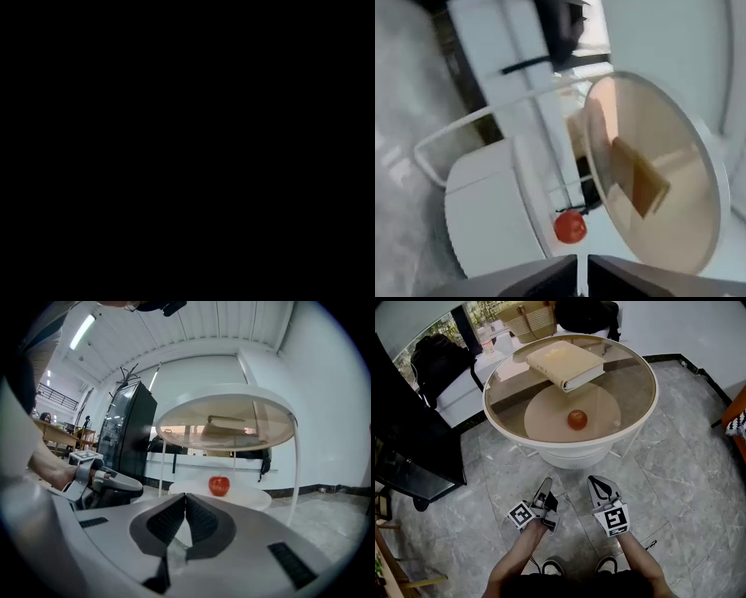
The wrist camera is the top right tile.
Q1. For the apple at (569, 225) and the spot at pixel (662, 49), whose distance to the camera is larger?
A1. the spot at pixel (662, 49)

Q2. Any idea how far the spot at pixel (678, 84) is from the spot at pixel (699, 114)? Report lengths in m.
A2. about 0.553 m

Q3. camera distance: the spot at pixel (678, 84) less than the spot at pixel (543, 102)?
A3. no

Q4. What is the distance between the camera and the spot at pixel (580, 207)? Report lengths in m.
A4. about 0.964 m

Q5. Based on this photo, what's the distance between the apple at (569, 225) and the spot at pixel (459, 132)? Report lengths in m.
A5. about 0.500 m

